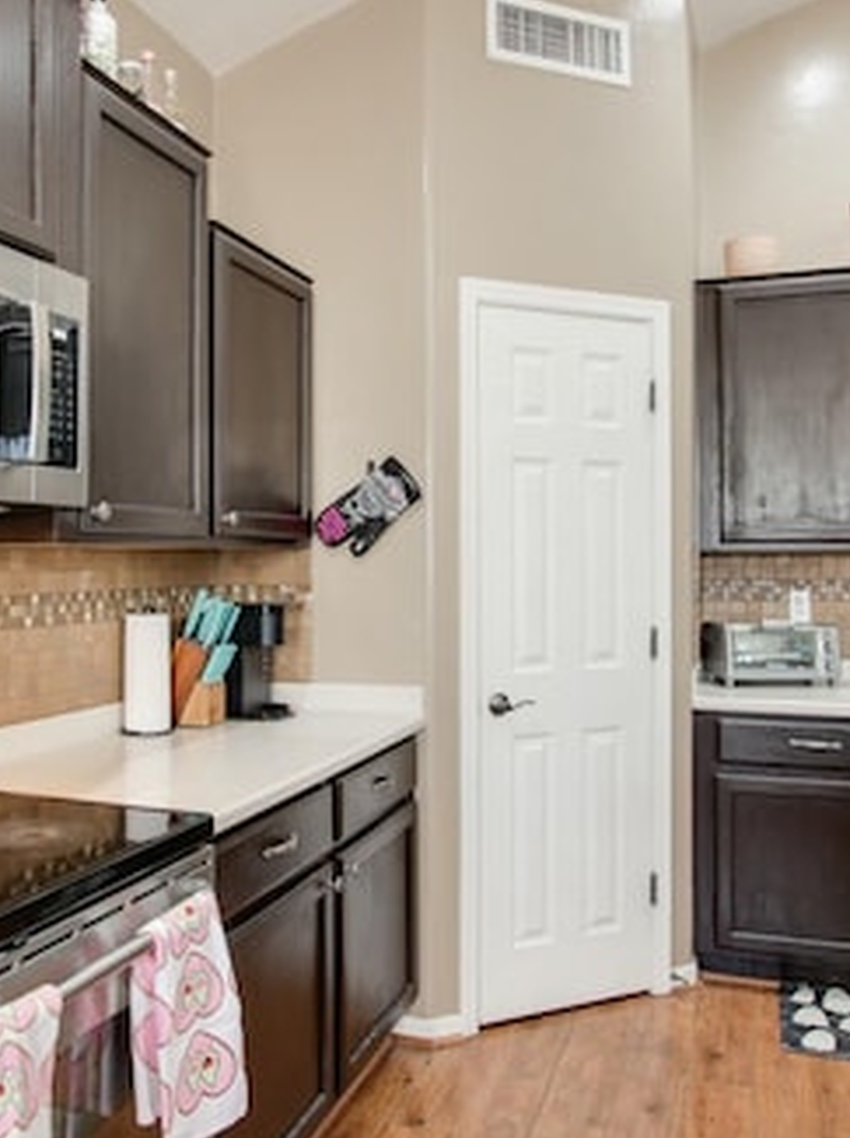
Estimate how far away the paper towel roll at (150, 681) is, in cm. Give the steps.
Opposite edges: (147, 611), (147, 736)
True span ≈ 30.6 cm
Span in pixels = 736 - 611 = 125 px
Focal length ≈ 1060 px
Depth = focal length * true span / span in pixels = 1060 * 30.6 / 125 = 259.5 cm
